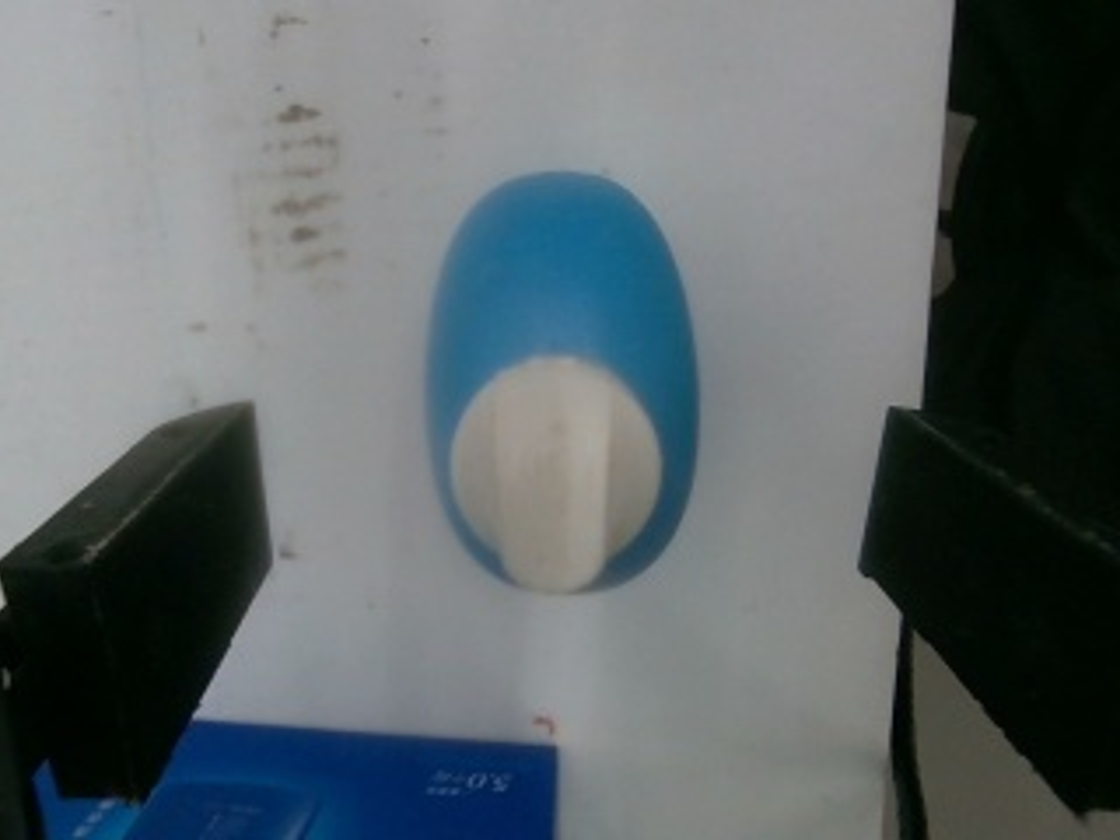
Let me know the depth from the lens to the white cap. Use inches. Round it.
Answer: 4 inches
